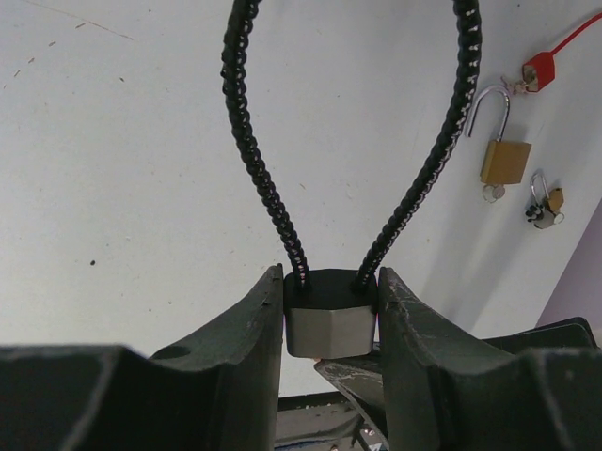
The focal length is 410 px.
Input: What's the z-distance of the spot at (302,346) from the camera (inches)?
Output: It's roughly 5.9 inches from the lens.
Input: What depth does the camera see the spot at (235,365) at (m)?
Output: The depth is 0.067 meters.
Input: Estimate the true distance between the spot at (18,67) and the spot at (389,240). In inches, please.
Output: Approximately 9.7 inches.
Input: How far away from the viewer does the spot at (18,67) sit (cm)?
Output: 25.2 centimeters, roughly.
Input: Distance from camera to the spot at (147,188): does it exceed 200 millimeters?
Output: yes
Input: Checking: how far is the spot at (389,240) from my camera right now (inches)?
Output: 5.3 inches.
